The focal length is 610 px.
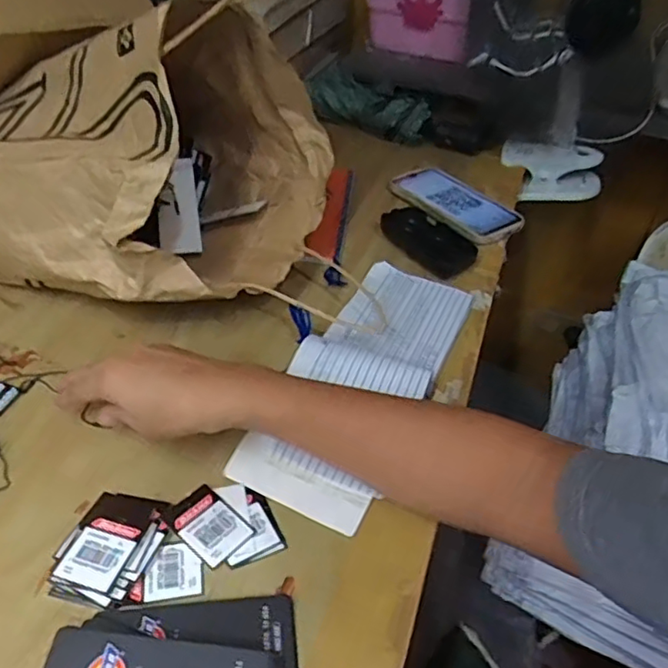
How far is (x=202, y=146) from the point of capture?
65.6 centimetres

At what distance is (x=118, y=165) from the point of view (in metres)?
0.414

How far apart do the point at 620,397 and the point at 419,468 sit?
440 millimetres

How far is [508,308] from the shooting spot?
1263mm

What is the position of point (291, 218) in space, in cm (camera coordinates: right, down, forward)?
(-4.0, -10.9, 57.7)

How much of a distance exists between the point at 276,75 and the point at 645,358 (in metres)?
0.550

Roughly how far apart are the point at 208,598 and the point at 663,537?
0.804 feet

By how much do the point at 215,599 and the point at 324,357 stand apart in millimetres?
188

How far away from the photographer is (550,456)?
0.368m

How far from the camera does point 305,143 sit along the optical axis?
57.6 cm

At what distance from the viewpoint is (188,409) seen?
1.211 ft

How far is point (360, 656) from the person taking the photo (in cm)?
34.0

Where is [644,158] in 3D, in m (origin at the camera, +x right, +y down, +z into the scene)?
(0.431, -0.243, 0.848)

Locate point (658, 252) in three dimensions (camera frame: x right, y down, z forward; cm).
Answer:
(49.2, -12.4, 92.6)

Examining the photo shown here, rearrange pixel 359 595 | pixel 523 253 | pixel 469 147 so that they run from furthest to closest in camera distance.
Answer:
pixel 523 253 > pixel 469 147 > pixel 359 595

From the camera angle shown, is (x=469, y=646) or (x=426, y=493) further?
(x=469, y=646)

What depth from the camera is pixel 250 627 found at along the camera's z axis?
339mm

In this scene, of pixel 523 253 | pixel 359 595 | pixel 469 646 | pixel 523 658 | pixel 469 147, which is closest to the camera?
pixel 359 595

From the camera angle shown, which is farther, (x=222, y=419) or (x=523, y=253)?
(x=523, y=253)

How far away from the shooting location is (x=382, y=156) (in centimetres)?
84.4

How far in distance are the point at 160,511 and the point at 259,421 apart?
9.1cm

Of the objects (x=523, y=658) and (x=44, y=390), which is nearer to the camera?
(x=44, y=390)

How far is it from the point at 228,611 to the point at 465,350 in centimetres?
29.1
